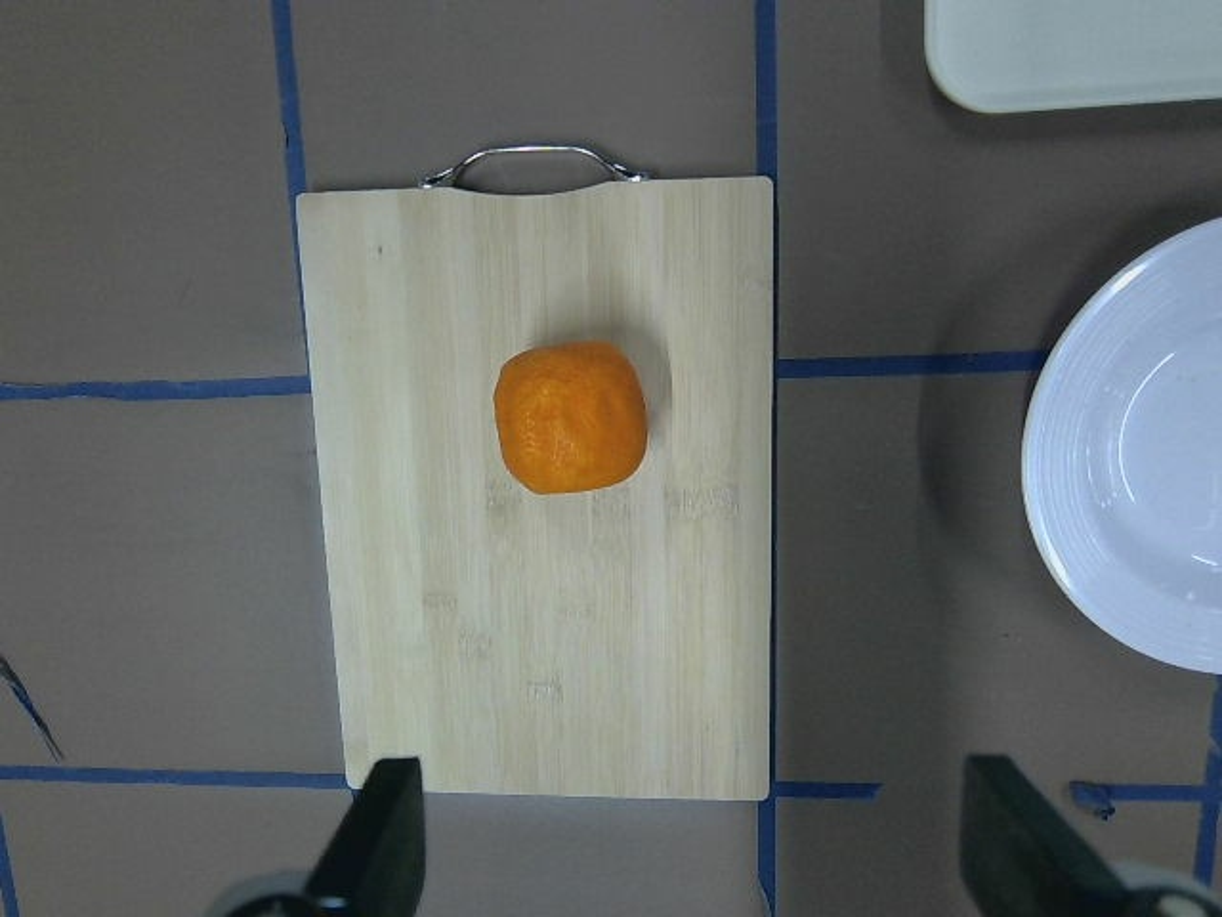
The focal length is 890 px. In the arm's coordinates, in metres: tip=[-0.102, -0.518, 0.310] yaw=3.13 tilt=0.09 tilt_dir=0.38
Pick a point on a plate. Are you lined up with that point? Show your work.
Plate: at (1121, 438)
Going straight down, the gripper lands at: (694, 485)
Gap right in the picture ≈ 0.211 m
Gap up in the picture ≈ 0.022 m
Picture right, in the arm's axes = (cos(yaw), sin(yaw)) = (cos(3.13), sin(3.13)) = (-1.000, 0.012)
Picture up, in the arm's axes = (-sin(yaw), cos(yaw)) = (-0.012, -1.000)
Move = gap right × picture right + gap up × picture up = 0.211 × (-1.000, 0.012) + 0.022 × (-0.012, -1.000) = (-0.211, -0.019) m
New position = tip + move = (-0.102, -0.518) + (-0.211, -0.019) = (-0.313, -0.537) m
Length of the move = √((-0.211)² + (-0.019)²) = 0.212 m
Lined up (within 0.02 m)? 0.212 ≥ 0.02, so no
